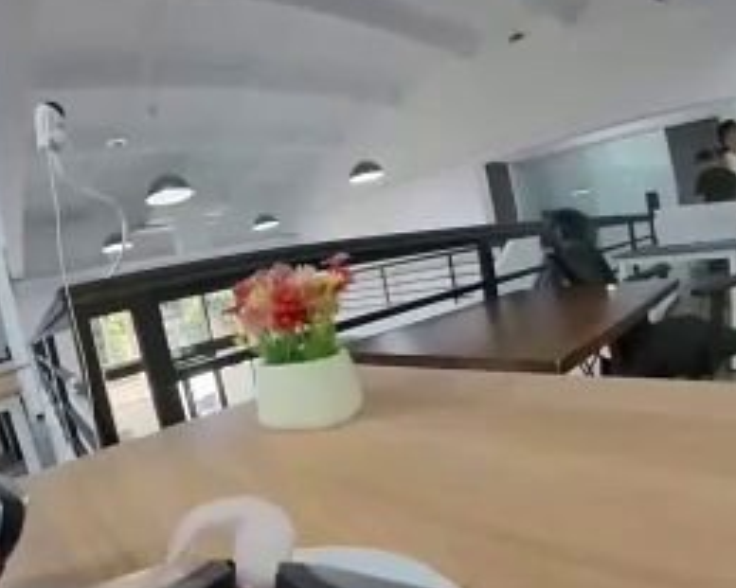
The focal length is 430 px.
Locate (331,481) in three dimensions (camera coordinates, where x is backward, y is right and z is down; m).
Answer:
(-0.326, -0.026, 0.151)

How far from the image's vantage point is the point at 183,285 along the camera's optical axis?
88.7cm

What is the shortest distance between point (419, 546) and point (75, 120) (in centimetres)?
610.1

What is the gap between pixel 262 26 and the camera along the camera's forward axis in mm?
4115

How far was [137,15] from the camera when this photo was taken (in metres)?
3.24

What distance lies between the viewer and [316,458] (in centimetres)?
37.7

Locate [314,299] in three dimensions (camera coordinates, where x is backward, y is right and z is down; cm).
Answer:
(-42.8, -5.3, 0.5)

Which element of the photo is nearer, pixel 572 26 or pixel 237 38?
pixel 237 38

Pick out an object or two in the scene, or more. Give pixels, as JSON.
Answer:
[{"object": "pale pink shrimp", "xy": [248, 546]}, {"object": "plate", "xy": [373, 566]}]

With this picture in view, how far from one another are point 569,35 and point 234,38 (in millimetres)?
4216

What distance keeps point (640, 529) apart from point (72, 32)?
464.4cm

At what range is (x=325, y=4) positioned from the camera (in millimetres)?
4092

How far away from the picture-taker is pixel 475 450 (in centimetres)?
35.3

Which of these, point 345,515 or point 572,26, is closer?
point 345,515

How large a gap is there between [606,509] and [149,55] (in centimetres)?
501.3

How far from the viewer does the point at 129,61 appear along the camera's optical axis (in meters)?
3.78

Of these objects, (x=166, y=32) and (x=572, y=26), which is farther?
(x=572, y=26)

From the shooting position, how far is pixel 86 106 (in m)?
4.30
